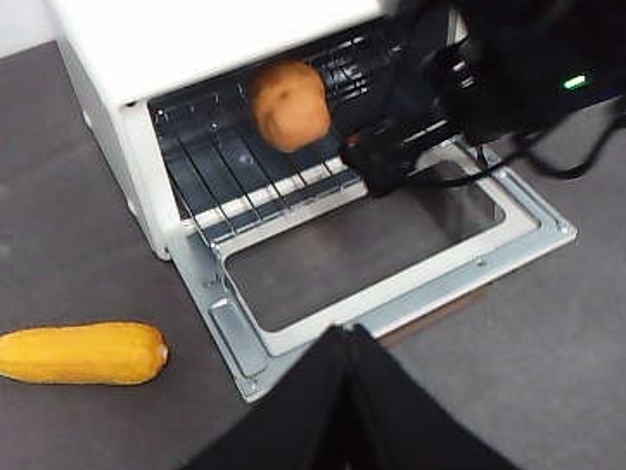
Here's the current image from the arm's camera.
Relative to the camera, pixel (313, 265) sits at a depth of 66.4 centimetres.
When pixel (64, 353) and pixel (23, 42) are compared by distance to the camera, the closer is pixel (64, 353).
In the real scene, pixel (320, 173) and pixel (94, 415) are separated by 26.0 centimetres, point to point.
